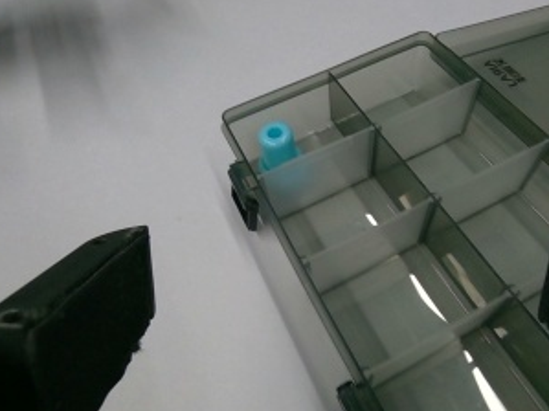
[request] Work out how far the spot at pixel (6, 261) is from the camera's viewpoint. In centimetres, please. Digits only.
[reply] 24.1
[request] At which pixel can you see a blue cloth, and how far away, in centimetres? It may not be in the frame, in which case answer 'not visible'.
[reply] not visible
